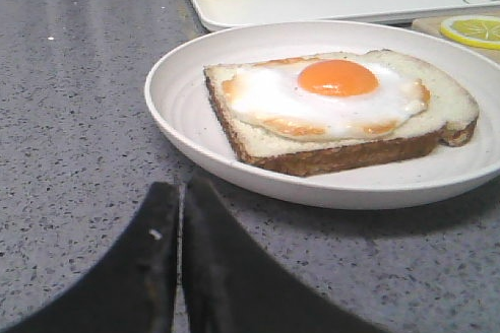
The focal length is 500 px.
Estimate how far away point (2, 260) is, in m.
0.20
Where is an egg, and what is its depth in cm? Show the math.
Location: (304, 98)
Edge pixels: (226, 99), (429, 99)
Apparent size = 429 - 226 = 203 px
Real size: about 10.5 cm
Depth = focal length * real size / apparent size = 500 * 10.5 / 203 = 25.9 cm
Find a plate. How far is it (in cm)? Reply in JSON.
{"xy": [419, 173], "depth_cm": 23.4}
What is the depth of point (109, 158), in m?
0.26
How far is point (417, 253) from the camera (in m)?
0.20
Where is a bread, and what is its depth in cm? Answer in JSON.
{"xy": [448, 120], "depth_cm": 24.8}
